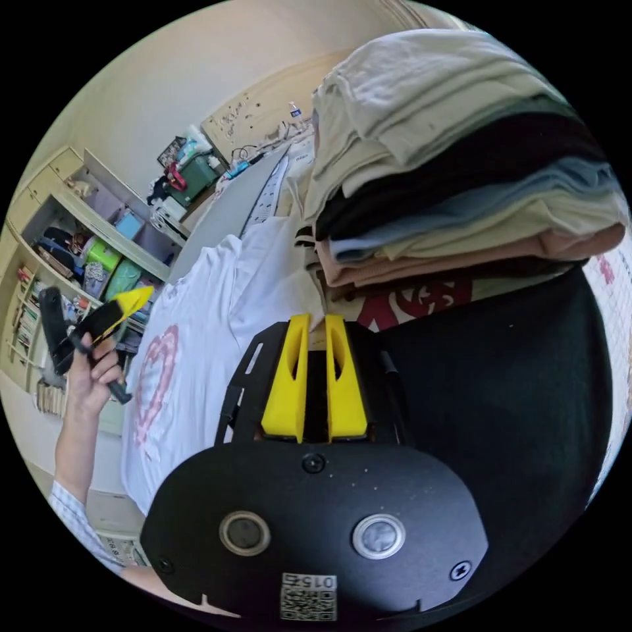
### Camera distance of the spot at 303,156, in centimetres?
around 53.5 cm

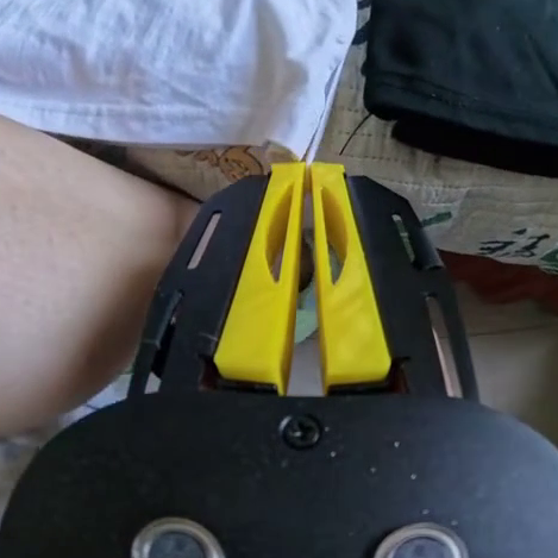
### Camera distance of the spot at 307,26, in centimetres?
around 21.5 cm

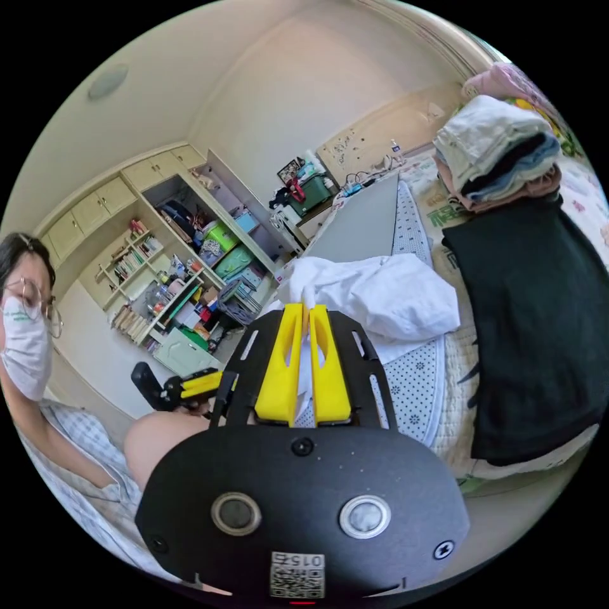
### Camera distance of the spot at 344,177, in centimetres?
around 240.3 cm

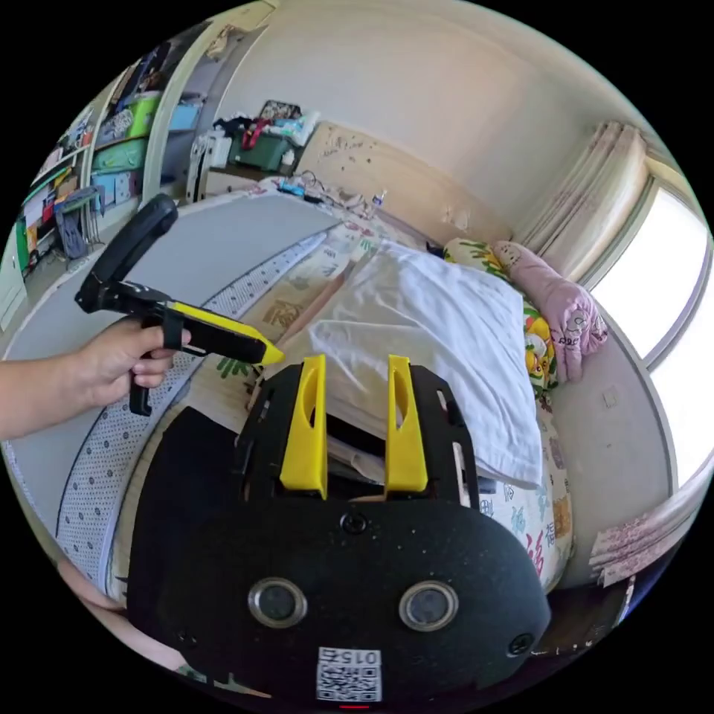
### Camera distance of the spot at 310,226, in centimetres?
around 108.5 cm

